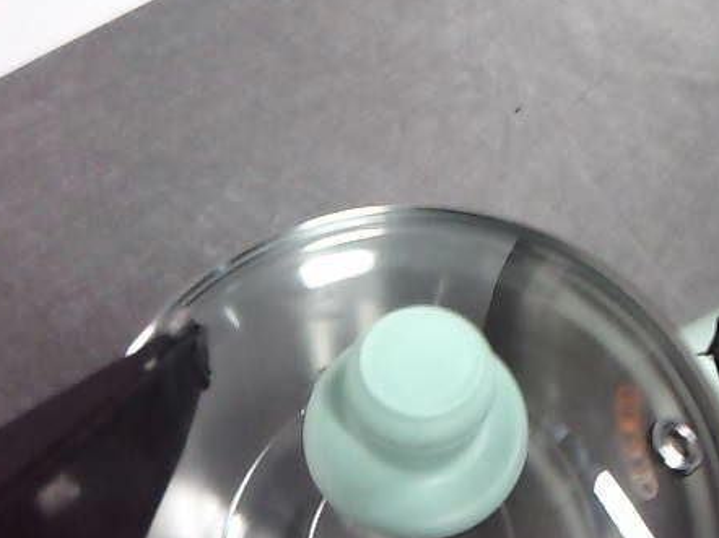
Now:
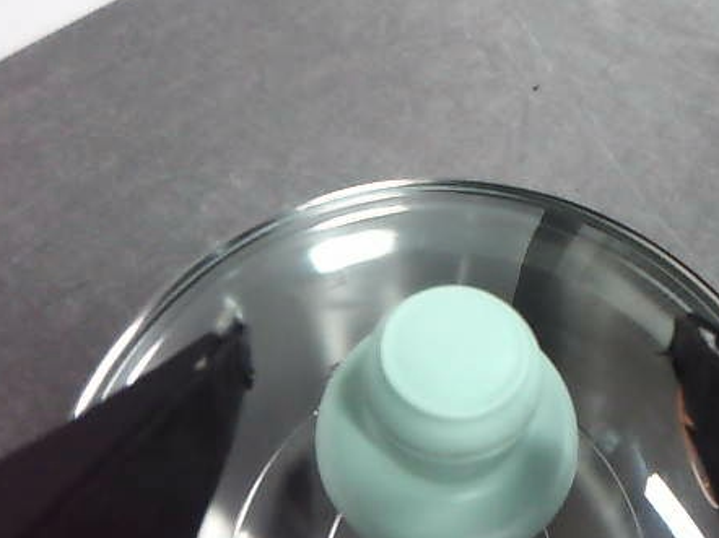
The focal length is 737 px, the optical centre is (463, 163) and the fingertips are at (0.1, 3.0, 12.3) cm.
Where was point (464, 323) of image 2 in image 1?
[430, 339]
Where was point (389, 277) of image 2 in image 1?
[373, 291]
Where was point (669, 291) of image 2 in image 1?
[616, 311]
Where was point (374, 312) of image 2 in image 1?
[357, 324]
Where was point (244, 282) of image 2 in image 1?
[243, 295]
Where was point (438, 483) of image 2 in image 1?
[406, 471]
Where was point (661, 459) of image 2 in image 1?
[599, 453]
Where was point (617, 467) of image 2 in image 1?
[566, 455]
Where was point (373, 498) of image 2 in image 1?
[351, 483]
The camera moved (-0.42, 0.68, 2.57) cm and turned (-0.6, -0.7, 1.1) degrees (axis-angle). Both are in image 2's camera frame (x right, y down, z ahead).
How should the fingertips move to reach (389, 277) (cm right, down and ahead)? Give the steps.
Same point in image 1: (373, 291)
Lens distortion: small
Without the rotation = (373, 291) rotated by (0.6, 0.7, -1.1) degrees = (385, 285)
Parallax in y = 285 - 277 = 8 px, too small to triangulate
Depth ≈ 19.9 cm
Right of the camera = (x - centre x) · depth / focal length = (389 - 463) · 19.9 / 737 = -2.0 cm
Down from the camera = (y - centre y) · depth / focal length = (277 - 163) · 19.9 / 737 = 3.1 cm
Offset = (right, down, depth) - fingertips = (-2.0, 3.1, 19.9) - (0.1, 3.0, 12.3) = (-2.1, 0.1, 7.6) cm
Between the fingers? no
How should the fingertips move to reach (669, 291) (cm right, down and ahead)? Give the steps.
Same point in image 1: (616, 311)
Lens distortion: small
Without the rotation = (616, 311) rotated by (0.6, 0.7, -1.1) degrees = (628, 300)
Parallax in x = 628 - 669 = -41 px
Pixels from centre = 628 - 463 = 165 px
Depth = (focal length · move right - pixels from centre · move ahead) / parallax = (737 · (-0.42) - 165 · 2.57) / (-41) = (-309.54 - 424.05) / (-41) = -733.59 / (-41) = 17.9 cm
Right of the camera = (x - centre x) · depth / focal length = (669 - 463) · 17.9 / 737 = 5.0 cm
Down from the camera = (y - centre y) · depth / focal length = (291 - 163) · 17.9 / 737 = 3.1 cm
Offset = (right, down, depth) - fingertips = (5.0, 3.1, 17.9) - (0.1, 3.0, 12.3) = (4.9, 0.1, 5.6) cm
Between the fingers? no
